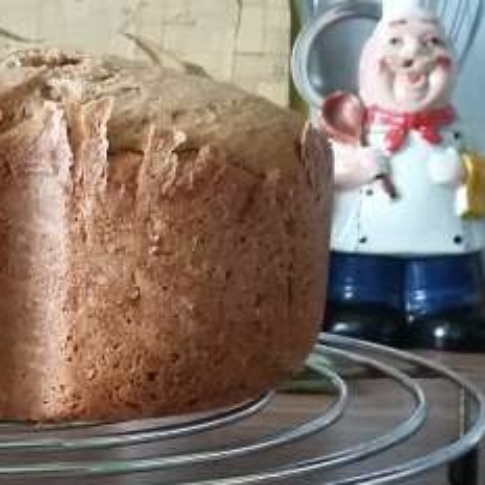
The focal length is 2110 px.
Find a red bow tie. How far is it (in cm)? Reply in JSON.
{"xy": [412, 124], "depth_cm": 78.3}
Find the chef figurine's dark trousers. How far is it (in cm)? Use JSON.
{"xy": [410, 302], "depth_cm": 79.4}
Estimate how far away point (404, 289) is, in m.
0.797
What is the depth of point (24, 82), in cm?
57.7
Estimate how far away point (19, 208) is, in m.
0.575
